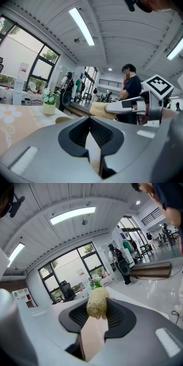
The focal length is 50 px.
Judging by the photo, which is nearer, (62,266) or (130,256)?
(130,256)

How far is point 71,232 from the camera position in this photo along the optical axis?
6.097 ft

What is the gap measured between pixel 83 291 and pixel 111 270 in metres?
1.551

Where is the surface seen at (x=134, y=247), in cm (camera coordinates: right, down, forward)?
(232.6, -147.5, 223.2)

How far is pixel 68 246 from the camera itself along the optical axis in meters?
2.422

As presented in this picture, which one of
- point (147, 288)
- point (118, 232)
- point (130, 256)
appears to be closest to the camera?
point (147, 288)

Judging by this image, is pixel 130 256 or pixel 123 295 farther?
pixel 130 256

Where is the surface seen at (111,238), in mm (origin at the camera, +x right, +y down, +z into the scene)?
(986, -1811, 2296)

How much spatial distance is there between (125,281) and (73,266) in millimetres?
2459

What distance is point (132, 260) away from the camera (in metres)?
2.140

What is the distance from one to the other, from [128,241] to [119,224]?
1992mm

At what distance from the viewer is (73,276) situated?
275.5 cm

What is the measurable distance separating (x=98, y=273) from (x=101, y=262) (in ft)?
2.083

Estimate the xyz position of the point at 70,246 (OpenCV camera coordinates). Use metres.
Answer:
(-1.059, -1.363, 2.434)

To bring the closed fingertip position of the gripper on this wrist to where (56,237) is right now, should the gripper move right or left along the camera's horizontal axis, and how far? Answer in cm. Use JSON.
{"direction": "left", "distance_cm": 143.2}

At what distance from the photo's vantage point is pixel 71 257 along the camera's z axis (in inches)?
108.27

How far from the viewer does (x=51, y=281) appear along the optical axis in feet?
8.526

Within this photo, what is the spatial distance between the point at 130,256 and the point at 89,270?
2228mm

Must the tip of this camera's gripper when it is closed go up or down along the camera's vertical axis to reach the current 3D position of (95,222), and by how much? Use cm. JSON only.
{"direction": "up", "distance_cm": 225.8}

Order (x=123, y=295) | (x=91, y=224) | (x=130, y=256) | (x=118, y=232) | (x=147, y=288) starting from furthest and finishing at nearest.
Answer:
1. (x=118, y=232)
2. (x=130, y=256)
3. (x=91, y=224)
4. (x=147, y=288)
5. (x=123, y=295)

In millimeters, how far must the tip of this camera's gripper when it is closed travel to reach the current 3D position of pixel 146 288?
1630

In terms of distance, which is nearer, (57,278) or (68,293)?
(68,293)

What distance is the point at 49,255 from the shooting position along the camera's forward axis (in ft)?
7.254

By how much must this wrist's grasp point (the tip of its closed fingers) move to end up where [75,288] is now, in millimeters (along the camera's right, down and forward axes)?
(-833, 660, 2637)

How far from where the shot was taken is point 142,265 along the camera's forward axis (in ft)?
5.765

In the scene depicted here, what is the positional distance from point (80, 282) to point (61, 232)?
236.2 cm

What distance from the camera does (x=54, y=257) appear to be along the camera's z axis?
2481mm
